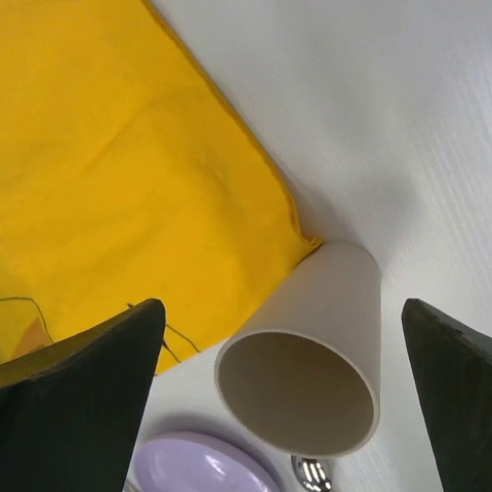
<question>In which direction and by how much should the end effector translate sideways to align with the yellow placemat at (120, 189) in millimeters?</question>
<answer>140 mm left</answer>
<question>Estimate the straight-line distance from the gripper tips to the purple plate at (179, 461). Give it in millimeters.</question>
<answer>435 mm</answer>
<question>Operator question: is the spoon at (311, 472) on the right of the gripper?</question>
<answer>yes</answer>
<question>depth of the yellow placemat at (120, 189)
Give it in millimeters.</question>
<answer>337 mm</answer>
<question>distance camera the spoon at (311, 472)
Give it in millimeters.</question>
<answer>407 mm</answer>
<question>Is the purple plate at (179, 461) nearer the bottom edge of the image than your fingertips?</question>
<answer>yes</answer>
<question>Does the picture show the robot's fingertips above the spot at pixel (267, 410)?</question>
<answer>yes</answer>
